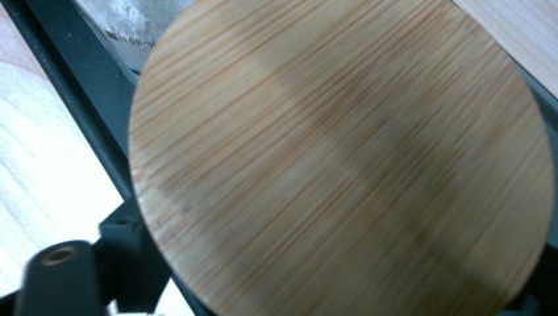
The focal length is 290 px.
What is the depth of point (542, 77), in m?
0.170
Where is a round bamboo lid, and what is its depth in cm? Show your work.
Position in the image: (342, 158)
Endpoints: (130, 158), (550, 158)
Apparent size = 550 - 130 = 420 px
Physical size ≈ 6.2 cm
Depth = focal length × physical size / apparent size = 290 × 6.2 / 420 = 4.3 cm
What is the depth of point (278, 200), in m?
0.038
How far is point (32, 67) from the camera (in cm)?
15.0
